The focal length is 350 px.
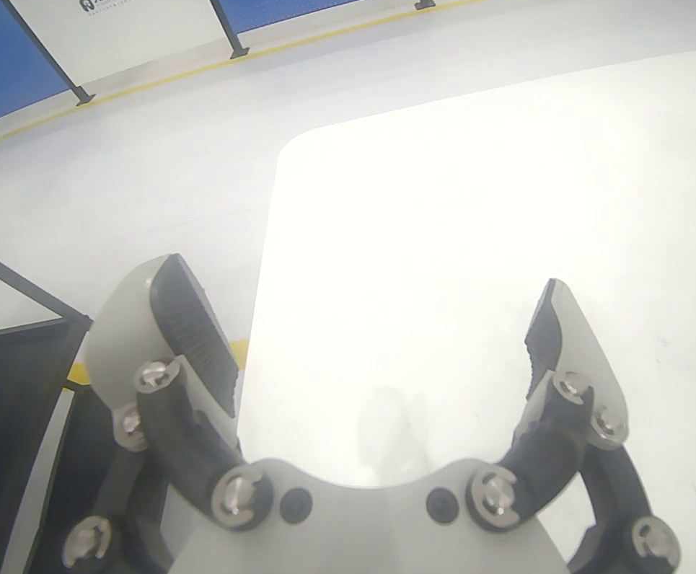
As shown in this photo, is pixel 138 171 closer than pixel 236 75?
Yes

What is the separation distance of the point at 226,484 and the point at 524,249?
11.09 inches

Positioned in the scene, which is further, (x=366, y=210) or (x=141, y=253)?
(x=141, y=253)

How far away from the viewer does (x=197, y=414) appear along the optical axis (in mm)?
83

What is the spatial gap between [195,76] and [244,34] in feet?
1.607

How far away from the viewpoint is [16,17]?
231.0 cm

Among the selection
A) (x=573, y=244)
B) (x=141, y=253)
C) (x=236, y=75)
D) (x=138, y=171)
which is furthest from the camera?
(x=236, y=75)

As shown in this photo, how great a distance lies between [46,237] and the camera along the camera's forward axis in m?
1.859

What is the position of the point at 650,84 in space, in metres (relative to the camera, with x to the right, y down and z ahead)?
(0.350, -0.233, 0.341)

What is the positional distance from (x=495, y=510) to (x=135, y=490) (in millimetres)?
73

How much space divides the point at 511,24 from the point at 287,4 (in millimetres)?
1594

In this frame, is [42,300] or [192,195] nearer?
[42,300]

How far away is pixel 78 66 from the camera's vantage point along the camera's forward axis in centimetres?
266.3

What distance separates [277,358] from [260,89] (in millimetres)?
2422

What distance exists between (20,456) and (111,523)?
84.5 centimetres

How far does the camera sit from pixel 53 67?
262.6cm

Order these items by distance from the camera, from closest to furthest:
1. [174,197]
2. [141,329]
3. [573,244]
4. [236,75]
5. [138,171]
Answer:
[141,329], [573,244], [174,197], [138,171], [236,75]

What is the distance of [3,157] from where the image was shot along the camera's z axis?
8.918 feet

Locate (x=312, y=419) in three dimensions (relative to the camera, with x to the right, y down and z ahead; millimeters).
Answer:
(-25, 94, 254)

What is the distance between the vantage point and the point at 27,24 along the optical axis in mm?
2358

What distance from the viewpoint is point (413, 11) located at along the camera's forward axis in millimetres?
2347

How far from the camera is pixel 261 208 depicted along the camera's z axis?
1555mm

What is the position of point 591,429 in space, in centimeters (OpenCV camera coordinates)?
(5.5, 3.3, 7.4)
